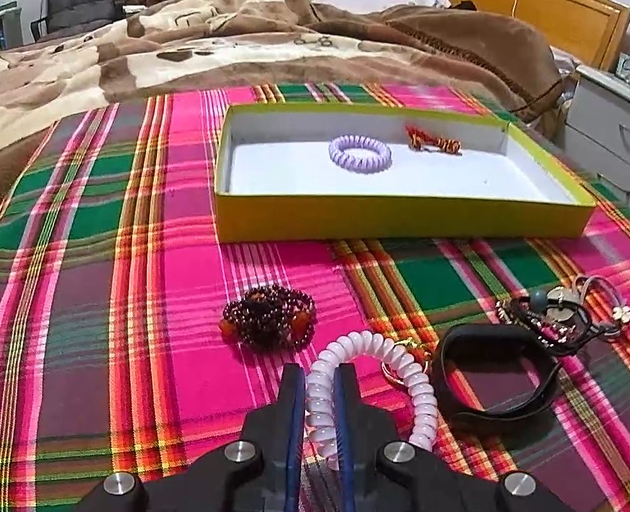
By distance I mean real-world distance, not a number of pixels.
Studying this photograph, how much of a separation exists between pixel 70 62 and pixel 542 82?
45.32 inches

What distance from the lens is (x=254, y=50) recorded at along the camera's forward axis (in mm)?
790

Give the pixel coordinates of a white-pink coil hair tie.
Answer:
[396,364]

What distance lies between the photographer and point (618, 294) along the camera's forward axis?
22.0 centimetres

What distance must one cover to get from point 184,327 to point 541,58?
3.339 ft

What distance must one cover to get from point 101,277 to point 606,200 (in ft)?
1.503

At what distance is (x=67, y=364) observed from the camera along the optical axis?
15.6cm

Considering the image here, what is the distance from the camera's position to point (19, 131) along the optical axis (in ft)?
1.587

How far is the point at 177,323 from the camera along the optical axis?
18.2 centimetres

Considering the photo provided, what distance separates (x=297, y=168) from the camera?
30.2cm

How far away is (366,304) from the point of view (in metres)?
0.202

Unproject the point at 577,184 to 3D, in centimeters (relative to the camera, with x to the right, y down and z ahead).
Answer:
(21.8, -6.2, 27.1)

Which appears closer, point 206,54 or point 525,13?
point 206,54

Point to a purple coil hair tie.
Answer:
(360, 152)

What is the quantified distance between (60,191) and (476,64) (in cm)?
95.3

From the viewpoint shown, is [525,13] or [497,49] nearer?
[497,49]

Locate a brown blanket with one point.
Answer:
[199, 37]

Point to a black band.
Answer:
(499,379)

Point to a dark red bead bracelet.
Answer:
(269, 318)

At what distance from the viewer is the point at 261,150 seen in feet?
1.048

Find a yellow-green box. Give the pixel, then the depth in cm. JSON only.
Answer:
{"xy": [403, 224], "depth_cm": 23.7}

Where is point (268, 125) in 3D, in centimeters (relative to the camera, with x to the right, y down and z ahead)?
(-4.1, -11.5, 33.1)

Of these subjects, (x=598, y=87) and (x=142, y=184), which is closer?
(x=142, y=184)
